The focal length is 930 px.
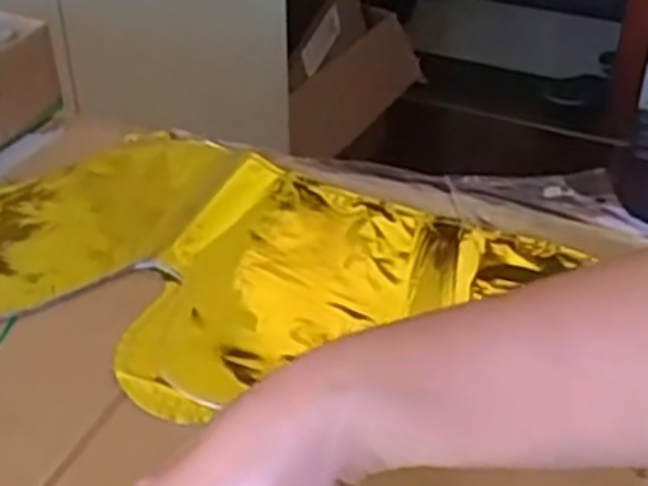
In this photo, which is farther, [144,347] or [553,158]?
[553,158]

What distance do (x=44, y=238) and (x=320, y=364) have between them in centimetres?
31.0

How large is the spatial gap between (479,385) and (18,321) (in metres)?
0.295

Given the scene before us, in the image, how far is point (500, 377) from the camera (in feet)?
0.997

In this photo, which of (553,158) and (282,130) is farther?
(553,158)

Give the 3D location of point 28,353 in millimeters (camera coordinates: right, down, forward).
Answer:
(-156, 58, 483)

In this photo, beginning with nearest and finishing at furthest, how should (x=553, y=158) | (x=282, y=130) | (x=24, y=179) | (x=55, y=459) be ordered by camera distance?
(x=55, y=459), (x=24, y=179), (x=282, y=130), (x=553, y=158)

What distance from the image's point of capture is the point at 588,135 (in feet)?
7.753

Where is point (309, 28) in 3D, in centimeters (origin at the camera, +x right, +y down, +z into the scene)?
(-2.9, -42.5, 181.9)

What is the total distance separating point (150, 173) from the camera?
0.627m

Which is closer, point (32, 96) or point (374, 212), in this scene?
point (374, 212)

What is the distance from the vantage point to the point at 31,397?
1.516 ft

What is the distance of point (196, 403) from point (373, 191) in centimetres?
21.7

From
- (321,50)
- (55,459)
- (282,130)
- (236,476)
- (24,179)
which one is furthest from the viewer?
(321,50)

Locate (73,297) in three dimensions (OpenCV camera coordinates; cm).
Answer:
(-14.1, 3.1, 51.5)

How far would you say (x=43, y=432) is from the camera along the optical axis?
1.448 feet

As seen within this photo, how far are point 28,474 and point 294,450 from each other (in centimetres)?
18.6

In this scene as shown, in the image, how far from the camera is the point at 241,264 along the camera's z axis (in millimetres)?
546

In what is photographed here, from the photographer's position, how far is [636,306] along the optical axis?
313 millimetres

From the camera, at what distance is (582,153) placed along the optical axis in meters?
2.332

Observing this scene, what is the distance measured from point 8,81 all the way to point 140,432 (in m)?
0.316

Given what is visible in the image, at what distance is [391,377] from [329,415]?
0.025 m

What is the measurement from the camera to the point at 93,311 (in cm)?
50.7
